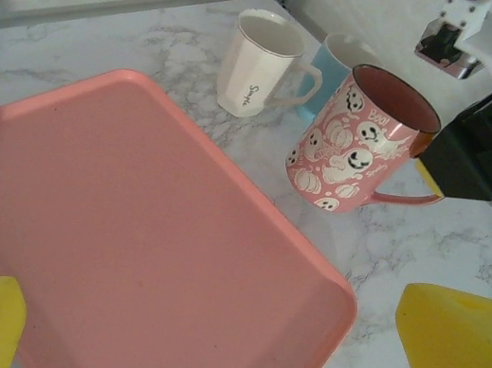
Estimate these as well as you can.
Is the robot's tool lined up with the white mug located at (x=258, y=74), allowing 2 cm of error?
nope
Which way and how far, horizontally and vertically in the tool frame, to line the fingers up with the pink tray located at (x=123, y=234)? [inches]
left by 3 / down by 5
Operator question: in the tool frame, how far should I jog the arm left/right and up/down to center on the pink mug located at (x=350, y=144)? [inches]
right by 4 / down by 2
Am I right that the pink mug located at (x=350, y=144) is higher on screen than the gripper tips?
yep
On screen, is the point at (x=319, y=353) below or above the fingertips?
below
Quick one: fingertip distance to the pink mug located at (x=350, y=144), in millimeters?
249
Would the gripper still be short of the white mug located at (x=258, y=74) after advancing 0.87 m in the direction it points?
nope
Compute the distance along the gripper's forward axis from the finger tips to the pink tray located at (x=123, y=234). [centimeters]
21
